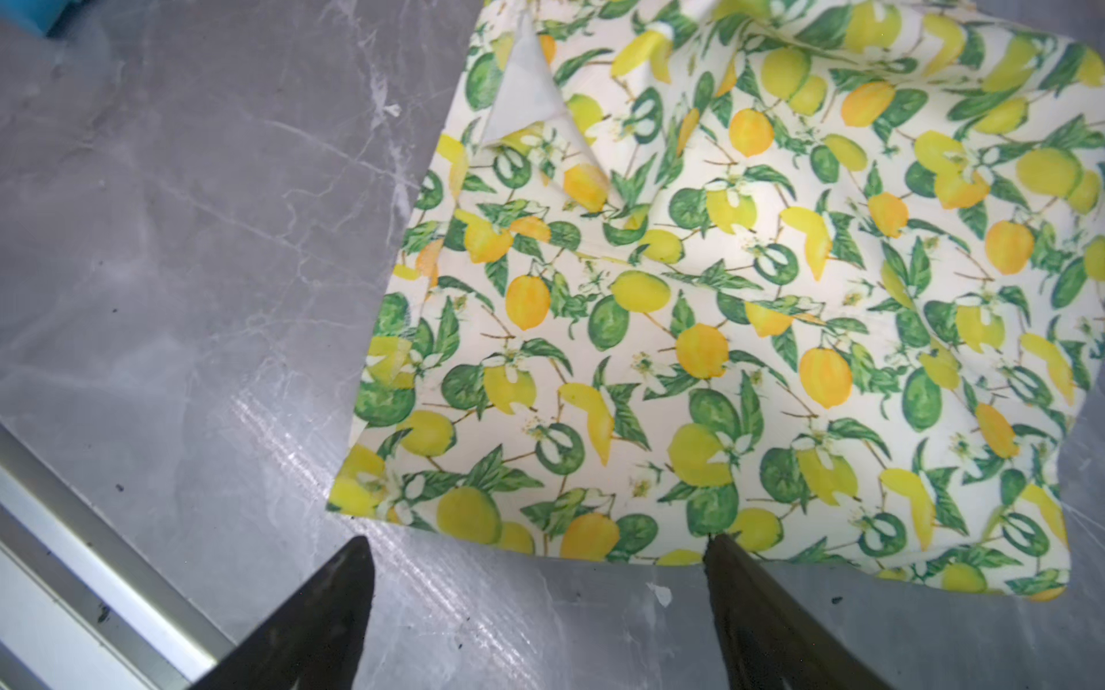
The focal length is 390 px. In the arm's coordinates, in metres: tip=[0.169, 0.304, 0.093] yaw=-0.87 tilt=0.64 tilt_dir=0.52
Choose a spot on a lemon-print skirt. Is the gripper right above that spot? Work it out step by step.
Lemon-print skirt: at (742, 305)
Where the gripper would land: (525, 506)
Error right in the picture ≈ 0.097 m
Error up in the picture ≈ 0.076 m
Picture right, in the arm's axes = (cos(yaw), sin(yaw)) = (cos(-0.87), sin(-0.87)) = (0.645, -0.764)
Picture up, in the arm's axes = (-sin(yaw), cos(yaw)) = (0.764, 0.645)
Move = error right × picture right + error up × picture up = 0.097 × (0.645, -0.764) + 0.076 × (0.764, 0.645) = (0.121, -0.025) m
Goal = tip + move = (0.169, 0.304) + (0.121, -0.025) = (0.290, 0.279) m
Length of the move = √(0.121² + (-0.025)²) = 0.124 m
Lined up (within 0.02 m)? 0.124 ≥ 0.02, so no
